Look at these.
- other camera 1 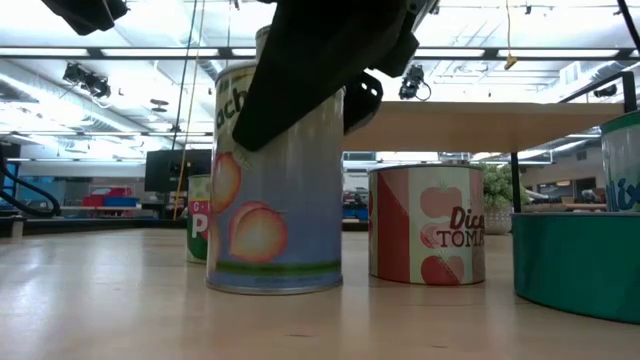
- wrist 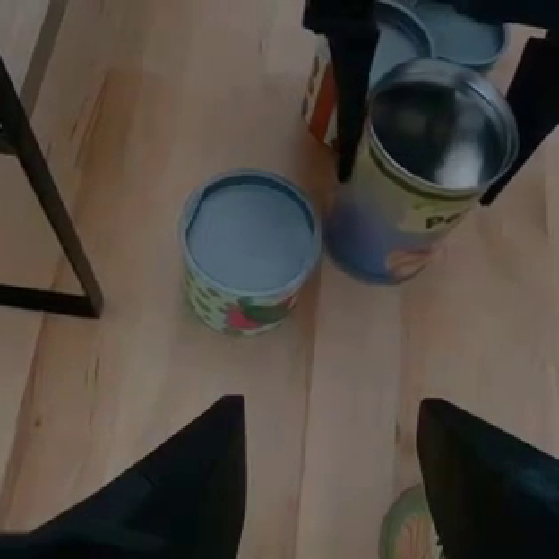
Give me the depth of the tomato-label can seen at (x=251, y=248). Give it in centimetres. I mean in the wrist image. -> 26.5 cm
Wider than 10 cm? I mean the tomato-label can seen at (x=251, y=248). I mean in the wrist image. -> No
